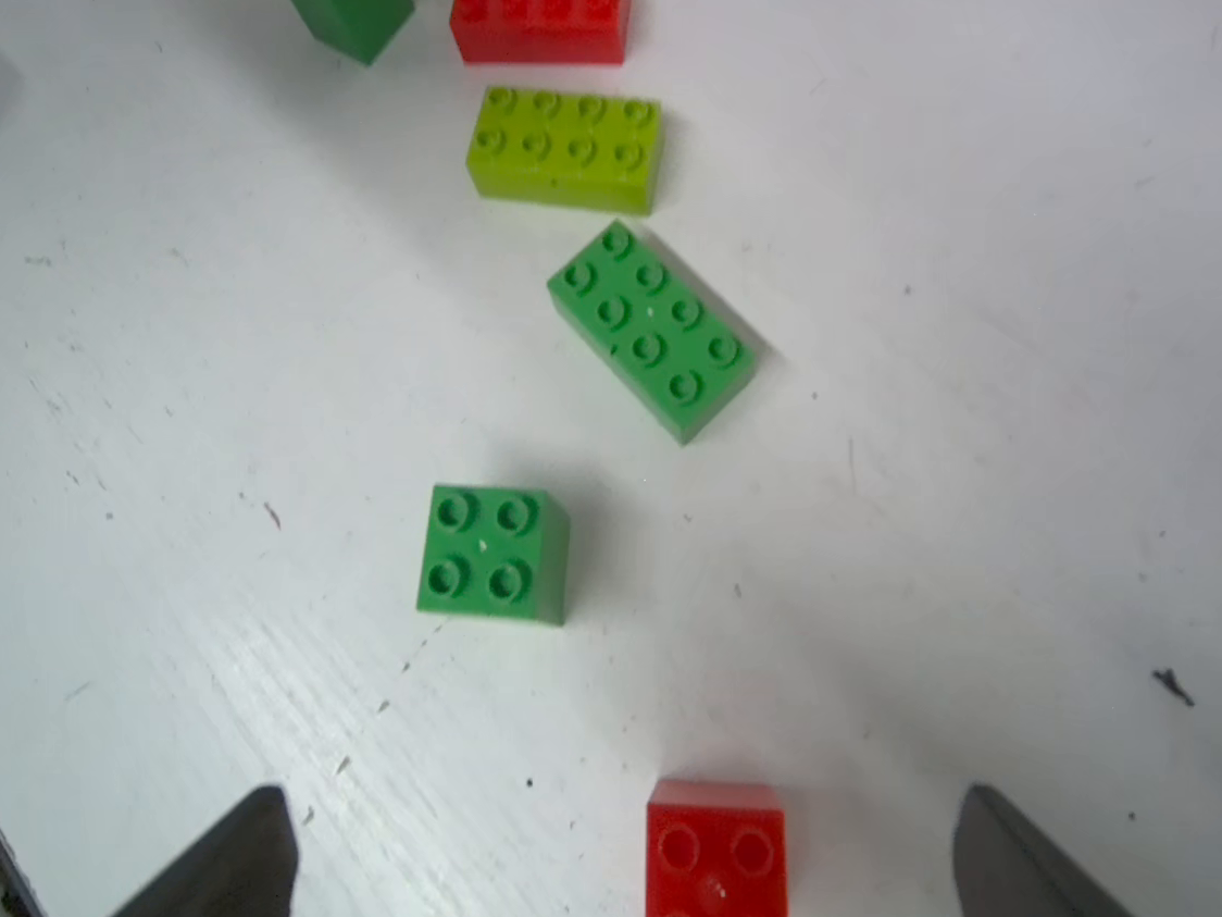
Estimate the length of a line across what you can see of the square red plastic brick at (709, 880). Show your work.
True size ≈ 3.1 cm
Edges: (647, 880), (786, 880)
Apparent size = 786 − 647 = 139 px
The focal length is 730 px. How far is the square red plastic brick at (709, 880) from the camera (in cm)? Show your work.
Depth = focal length × true size / apparent size = 730 × 3.1 / 139 = 16.3 cm
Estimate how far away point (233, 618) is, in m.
0.23
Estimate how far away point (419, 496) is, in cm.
23.8
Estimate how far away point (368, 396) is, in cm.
25.1
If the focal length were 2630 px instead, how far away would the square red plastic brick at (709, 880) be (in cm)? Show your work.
Depth = focal length × true size / apparent size = 2630 × 3.1 / 139 = 58.7 cm
